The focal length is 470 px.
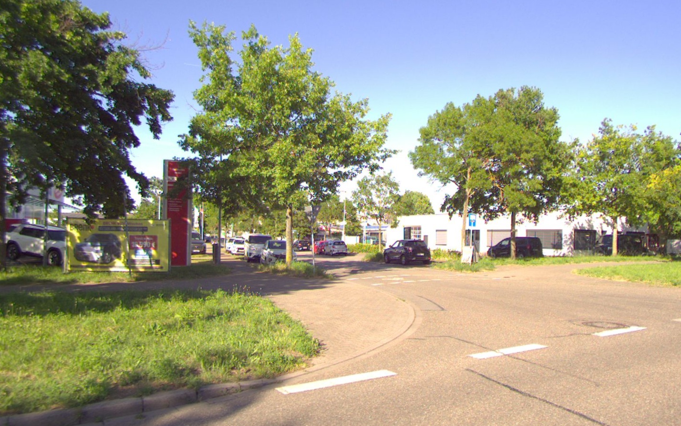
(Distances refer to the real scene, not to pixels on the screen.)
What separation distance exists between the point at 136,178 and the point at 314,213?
23.5 ft

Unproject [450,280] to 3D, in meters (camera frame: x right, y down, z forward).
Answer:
(3.82, 2.27, 16.39)

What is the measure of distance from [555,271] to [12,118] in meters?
21.2

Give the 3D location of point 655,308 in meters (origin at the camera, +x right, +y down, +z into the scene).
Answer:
(6.89, 2.02, 10.43)

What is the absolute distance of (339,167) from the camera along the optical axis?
2188 centimetres

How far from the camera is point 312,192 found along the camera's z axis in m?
20.7

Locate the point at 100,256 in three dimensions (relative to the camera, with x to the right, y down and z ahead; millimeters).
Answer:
(-8271, 1433, 15788)

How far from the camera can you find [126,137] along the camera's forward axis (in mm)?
17808

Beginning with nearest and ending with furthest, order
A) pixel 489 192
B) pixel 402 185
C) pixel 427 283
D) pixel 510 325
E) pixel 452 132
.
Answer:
pixel 510 325
pixel 427 283
pixel 452 132
pixel 489 192
pixel 402 185

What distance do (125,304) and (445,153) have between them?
1933cm

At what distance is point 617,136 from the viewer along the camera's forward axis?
33625mm

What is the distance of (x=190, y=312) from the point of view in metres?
8.09

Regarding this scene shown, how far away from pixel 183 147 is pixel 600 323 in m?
18.8

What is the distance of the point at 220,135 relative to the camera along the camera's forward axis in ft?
63.9

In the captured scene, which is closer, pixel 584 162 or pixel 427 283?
pixel 427 283

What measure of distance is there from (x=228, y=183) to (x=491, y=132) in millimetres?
12813

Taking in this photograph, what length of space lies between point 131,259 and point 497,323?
1245 centimetres

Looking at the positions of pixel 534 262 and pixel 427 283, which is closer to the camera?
pixel 427 283

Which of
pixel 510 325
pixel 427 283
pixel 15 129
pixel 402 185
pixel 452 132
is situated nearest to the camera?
pixel 510 325

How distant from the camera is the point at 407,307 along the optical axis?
35.0 ft

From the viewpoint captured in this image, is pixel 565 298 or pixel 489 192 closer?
pixel 565 298

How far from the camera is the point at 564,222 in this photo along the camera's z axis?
46.5m

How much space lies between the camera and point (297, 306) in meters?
10.1
